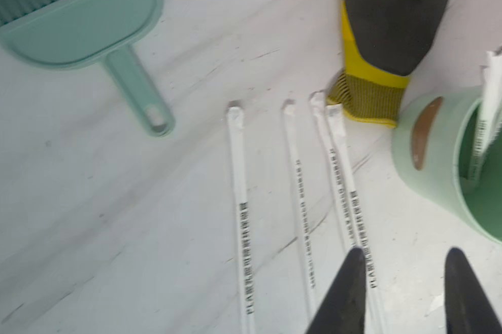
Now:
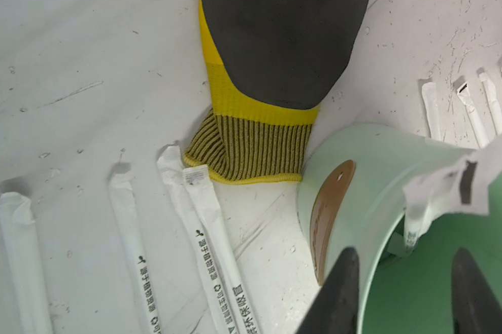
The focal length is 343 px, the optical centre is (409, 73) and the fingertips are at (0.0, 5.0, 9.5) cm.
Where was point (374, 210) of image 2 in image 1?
[451, 119]
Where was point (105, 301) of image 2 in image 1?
[276, 186]
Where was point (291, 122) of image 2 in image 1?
[391, 85]
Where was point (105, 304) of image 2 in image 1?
[275, 188]
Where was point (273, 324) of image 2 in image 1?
[373, 225]
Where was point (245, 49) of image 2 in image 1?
[366, 32]
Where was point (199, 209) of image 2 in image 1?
[333, 134]
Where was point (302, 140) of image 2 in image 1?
[398, 98]
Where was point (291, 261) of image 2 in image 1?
[386, 185]
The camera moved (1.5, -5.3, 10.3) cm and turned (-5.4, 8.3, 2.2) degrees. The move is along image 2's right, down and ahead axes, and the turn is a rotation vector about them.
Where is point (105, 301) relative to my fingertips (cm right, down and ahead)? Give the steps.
Same point in image 1: (276, 186)
Lens distortion: small
Corrected for the turn = (276, 186) rotated by (5.4, -8.3, -2.2) degrees = (224, 164)
Shift in y = 164 - 301 = -137 px
Pixels from centre = 164 - 73 = 91 px
Depth = (focal length * move down - pixels from centre * move ahead) / shift = (343 * (-5.3) - 91 * 10.3) / (-137) = (-1817.9 - 937.3) / (-137) = -2755.2 / (-137) = 20.1 cm
Right of the camera ≈ -17.9 cm
Down from the camera ≈ 12.6 cm
From the fingertips = (right, down, depth) - fingertips = (-17.9, 12.6, 20.1) - (0.0, 5.0, 9.5) = (-17.9, 7.6, 10.6) cm
Between the fingers? no
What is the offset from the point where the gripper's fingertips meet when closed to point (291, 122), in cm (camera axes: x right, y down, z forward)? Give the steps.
Same point in image 1: (391, 85)
Lens distortion: small
Corrected for the turn = (391, 85) rotated by (5.4, -8.3, -2.2) degrees = (340, 54)
Shift in y = 54 - 122 = -68 px
Pixels from centre = 54 - 73 = -19 px
Depth = (focal length * move down - pixels from centre * move ahead) / shift = (343 * (-5.3) - (-19) * 10.3) / (-68) = (-1817.9 - (-195.7)) / (-68) = -1622.2 / (-68) = 23.9 cm
Right of the camera ≈ -8.2 cm
Down from the camera ≈ 3.2 cm
From the fingertips = (right, down, depth) - fingertips = (-8.2, 3.2, 23.9) - (0.0, 5.0, 9.5) = (-8.2, -1.8, 14.4) cm
Between the fingers? no
